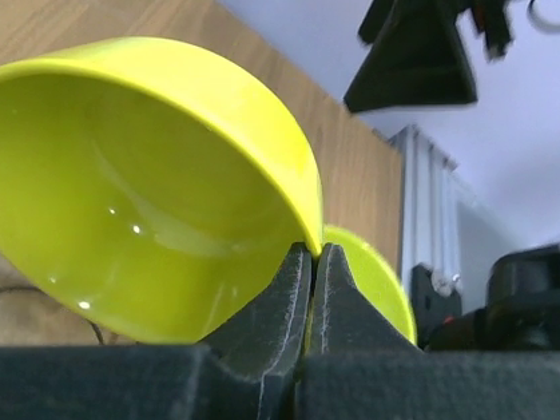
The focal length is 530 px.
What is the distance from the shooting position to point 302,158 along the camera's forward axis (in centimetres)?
14.2

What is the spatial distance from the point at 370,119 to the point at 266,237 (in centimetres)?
51.8

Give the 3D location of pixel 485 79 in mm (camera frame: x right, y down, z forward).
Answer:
(245, -155, 593)

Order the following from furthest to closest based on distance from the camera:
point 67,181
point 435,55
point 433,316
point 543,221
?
point 543,221 → point 433,316 → point 435,55 → point 67,181

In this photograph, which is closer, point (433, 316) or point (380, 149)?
point (433, 316)

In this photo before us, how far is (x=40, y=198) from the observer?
174mm

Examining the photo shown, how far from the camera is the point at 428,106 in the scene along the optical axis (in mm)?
285

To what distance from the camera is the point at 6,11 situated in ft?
1.21

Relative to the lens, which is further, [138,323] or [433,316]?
[433,316]

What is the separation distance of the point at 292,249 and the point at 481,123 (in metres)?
0.57

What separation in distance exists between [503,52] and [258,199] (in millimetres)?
172

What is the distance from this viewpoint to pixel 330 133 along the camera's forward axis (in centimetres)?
55.2

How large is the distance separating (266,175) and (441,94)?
0.19 meters

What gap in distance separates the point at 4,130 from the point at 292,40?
50.4cm

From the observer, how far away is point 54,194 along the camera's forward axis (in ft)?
0.58

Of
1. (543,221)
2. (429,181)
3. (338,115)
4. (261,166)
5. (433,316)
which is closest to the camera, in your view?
(261,166)

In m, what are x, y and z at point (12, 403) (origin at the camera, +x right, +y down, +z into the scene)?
(-0.016, 0.012, 0.034)

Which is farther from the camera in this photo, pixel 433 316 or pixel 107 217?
pixel 433 316

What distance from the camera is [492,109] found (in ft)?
2.03

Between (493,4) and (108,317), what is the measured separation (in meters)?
0.22

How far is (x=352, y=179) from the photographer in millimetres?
533

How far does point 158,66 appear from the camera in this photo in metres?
0.12

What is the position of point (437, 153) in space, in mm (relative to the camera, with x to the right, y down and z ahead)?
(211, -76, 679)
